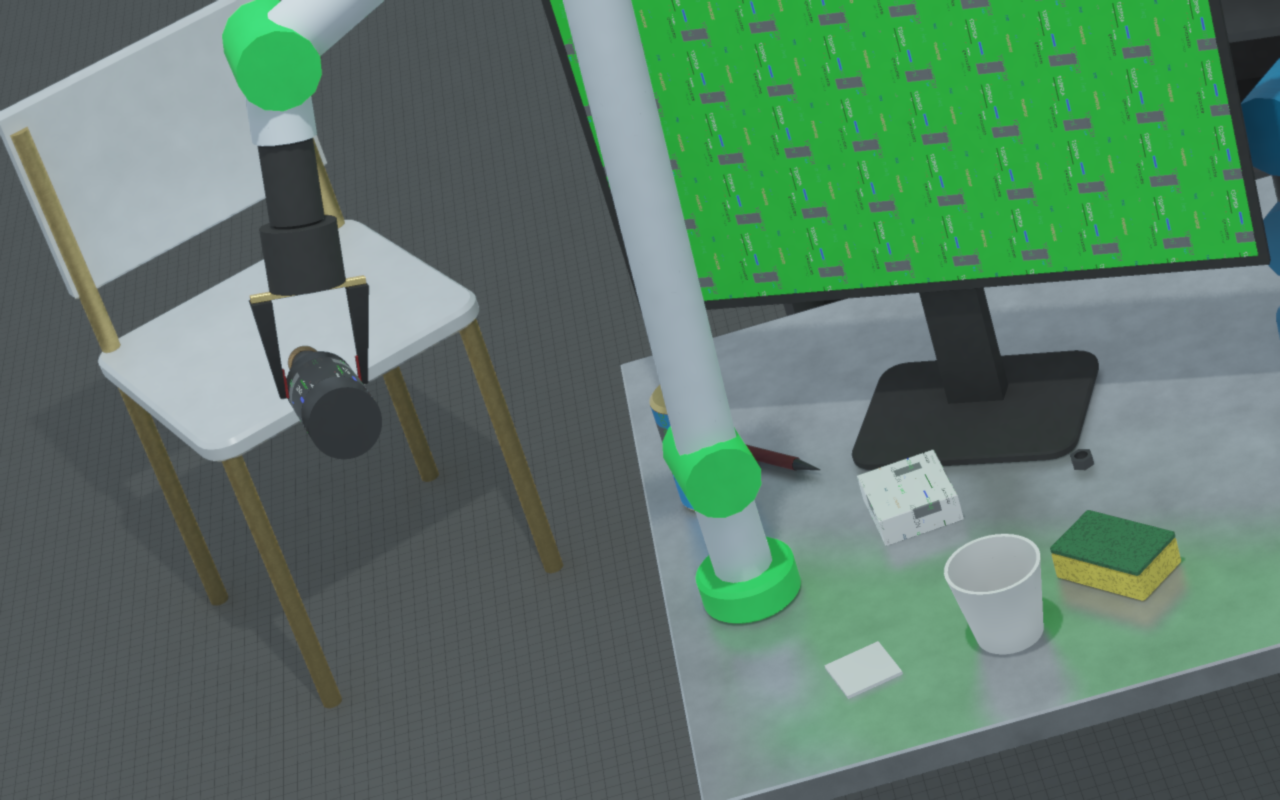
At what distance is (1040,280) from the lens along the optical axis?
2863mm

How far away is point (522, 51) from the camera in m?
6.00

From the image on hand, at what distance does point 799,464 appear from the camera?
116.90 inches

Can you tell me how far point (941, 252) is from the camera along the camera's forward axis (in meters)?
2.88

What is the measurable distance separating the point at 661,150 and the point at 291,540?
228.2 cm

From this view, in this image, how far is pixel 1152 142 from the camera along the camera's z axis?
2.75 metres

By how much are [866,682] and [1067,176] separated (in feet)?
1.63

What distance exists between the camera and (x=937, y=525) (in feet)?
9.31

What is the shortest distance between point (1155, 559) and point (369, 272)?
195.3cm

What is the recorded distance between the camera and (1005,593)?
2.61 metres

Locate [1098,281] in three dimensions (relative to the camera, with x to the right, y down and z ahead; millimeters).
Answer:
(459, -119, 3115)

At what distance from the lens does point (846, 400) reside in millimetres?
3059

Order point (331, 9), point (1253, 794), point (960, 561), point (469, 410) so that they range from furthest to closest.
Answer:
point (469, 410), point (1253, 794), point (960, 561), point (331, 9)

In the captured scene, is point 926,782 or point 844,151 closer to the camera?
point 844,151

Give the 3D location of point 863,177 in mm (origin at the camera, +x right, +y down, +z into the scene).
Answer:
(205, -204, 2850)

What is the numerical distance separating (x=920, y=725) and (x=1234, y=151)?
580 millimetres

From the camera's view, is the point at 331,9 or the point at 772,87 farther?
the point at 772,87

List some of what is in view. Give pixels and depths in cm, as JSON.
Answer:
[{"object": "box", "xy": [910, 497], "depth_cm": 284.0}, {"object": "tile", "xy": [863, 670], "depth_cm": 268.9}]
